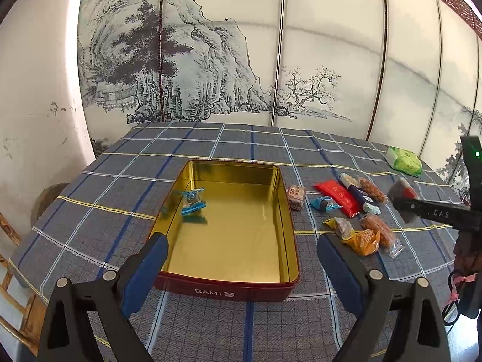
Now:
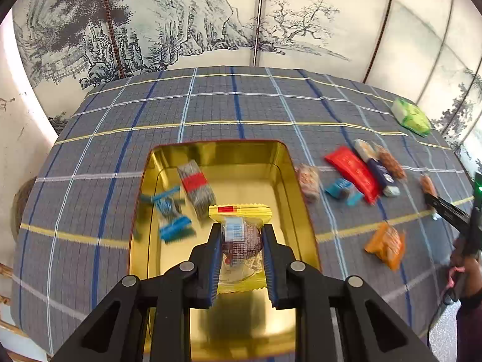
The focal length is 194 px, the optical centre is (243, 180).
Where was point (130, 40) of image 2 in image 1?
[174, 92]
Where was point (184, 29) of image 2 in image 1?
[217, 91]
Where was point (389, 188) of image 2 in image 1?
[367, 205]
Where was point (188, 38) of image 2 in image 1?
[219, 99]
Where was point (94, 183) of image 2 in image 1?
[137, 182]
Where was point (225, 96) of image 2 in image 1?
[244, 144]
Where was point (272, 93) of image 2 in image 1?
[281, 145]
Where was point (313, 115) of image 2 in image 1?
[310, 160]
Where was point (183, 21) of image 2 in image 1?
[217, 84]
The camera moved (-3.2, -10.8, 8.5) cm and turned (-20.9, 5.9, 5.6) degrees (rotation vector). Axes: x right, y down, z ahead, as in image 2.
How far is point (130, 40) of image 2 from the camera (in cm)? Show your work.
In image 1: (174, 92)
Lens distortion: too large to triangulate
Estimated depth ≈ 43.6 cm
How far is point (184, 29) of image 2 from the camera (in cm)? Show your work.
In image 1: (217, 91)
Lens distortion: too large to triangulate
Estimated depth ≈ 46.7 cm
